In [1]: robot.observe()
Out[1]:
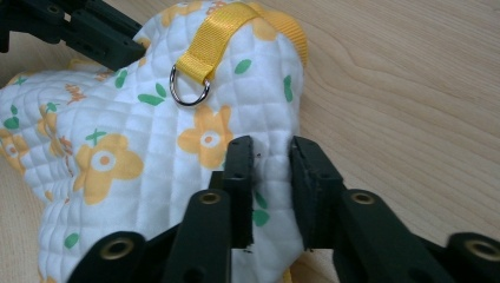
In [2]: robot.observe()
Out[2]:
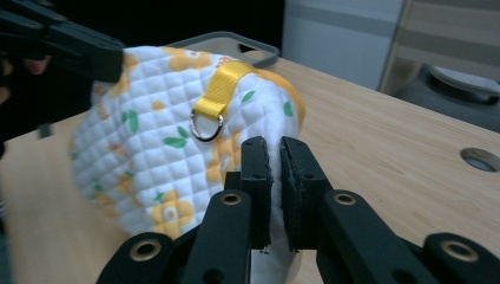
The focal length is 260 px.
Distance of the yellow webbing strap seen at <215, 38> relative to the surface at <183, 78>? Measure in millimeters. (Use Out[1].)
20mm

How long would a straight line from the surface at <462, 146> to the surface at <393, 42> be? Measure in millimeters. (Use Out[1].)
81mm

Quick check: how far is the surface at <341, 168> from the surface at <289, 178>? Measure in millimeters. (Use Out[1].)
57mm

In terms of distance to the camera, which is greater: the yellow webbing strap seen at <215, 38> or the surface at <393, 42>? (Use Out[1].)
The surface at <393, 42>

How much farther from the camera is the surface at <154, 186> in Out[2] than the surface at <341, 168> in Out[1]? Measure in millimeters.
29mm

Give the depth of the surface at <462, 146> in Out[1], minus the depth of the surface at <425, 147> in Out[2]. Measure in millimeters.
-242mm

